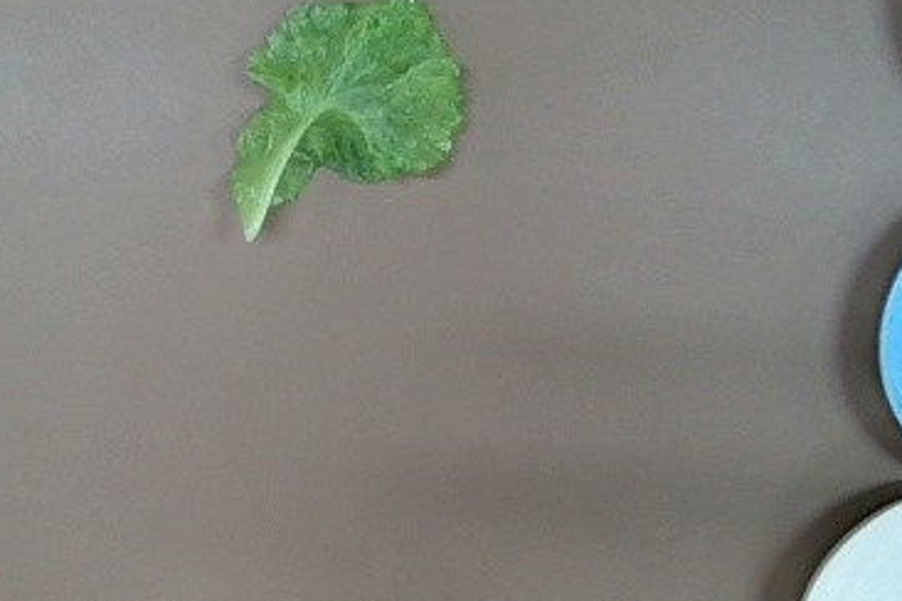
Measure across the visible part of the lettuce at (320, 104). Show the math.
Physical span: about 13.5 cm
Edges: (240, 136), (449, 54)
Span in pixels = sqrt((449 - 240)^2 + (136 - 54)^2) = 225 px
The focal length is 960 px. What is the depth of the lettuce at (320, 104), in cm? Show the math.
Distance = focal length * physical span / span in pixels = 960 * 13.5 / 225 = 57.6 cm
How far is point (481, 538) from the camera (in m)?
0.641
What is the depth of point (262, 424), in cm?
62.7
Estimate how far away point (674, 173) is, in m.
0.601
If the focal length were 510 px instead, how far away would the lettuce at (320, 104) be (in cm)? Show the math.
Distance = focal length * physical span / span in pixels = 510 * 13.5 / 225 = 30.6 cm
